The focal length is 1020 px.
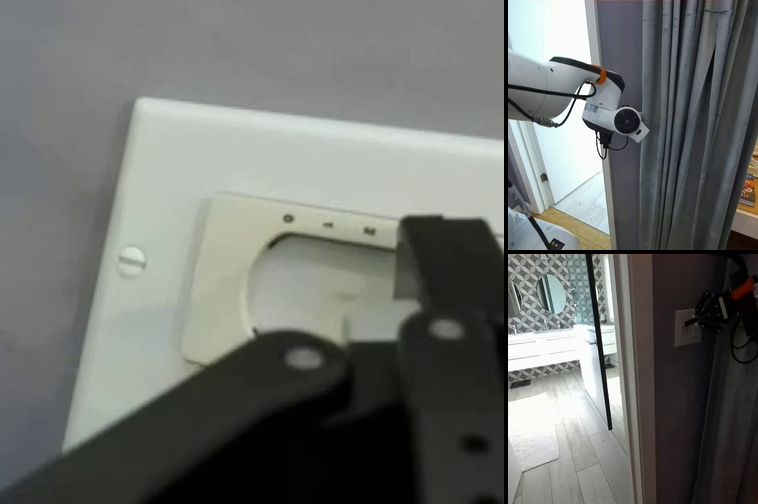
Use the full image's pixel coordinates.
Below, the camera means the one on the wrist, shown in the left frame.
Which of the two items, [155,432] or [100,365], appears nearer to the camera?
[155,432]

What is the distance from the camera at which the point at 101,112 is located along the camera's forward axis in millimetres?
221

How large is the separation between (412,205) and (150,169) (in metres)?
0.06

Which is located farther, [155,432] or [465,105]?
[465,105]

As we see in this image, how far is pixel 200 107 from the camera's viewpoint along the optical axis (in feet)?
0.69

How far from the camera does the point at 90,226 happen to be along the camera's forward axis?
0.22 metres

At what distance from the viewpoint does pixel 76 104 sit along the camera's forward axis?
8.79 inches

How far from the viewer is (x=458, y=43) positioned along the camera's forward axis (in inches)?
7.66

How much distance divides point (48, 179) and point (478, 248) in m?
0.11

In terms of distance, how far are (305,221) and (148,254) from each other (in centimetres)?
3.5

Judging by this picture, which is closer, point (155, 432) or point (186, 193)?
point (155, 432)

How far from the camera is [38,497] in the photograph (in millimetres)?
98

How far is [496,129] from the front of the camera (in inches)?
7.50

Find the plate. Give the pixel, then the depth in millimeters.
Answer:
(422,171), 190 millimeters

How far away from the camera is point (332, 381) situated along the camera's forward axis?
118mm

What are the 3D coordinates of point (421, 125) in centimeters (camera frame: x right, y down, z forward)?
(3.3, -2.5, 19.6)

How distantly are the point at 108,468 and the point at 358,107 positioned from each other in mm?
116

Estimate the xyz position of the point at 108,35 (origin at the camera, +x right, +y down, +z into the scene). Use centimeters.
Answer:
(-3.2, -4.8, 22.2)

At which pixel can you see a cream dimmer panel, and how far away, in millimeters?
(225, 277), 200 millimeters
